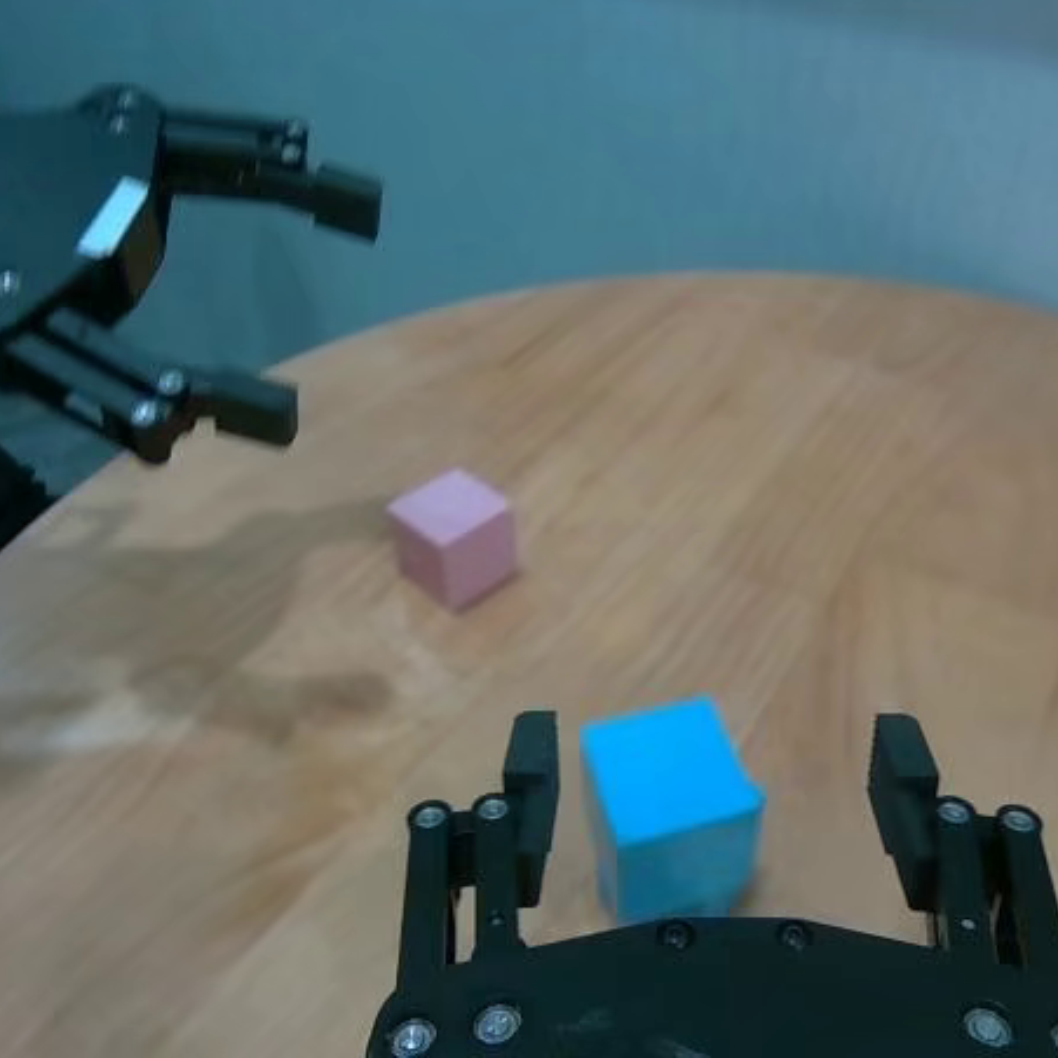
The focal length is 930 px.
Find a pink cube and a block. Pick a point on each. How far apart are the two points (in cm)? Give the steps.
Pink cube: at (453, 524), depth: about 30.0 cm
Block: at (672, 798), depth: about 18.6 cm
Offset across the image: about 8.6 cm
Depth offset = 30.0 - 18.6 = 11.4 cm
Distance = sqrt(offset across the image^2 + depth offset^2) = sqrt(8.6^2 + 11.4^2) = 14.3 cm
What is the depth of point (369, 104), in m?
0.865
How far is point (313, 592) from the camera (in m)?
0.316
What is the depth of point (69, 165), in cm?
22.9
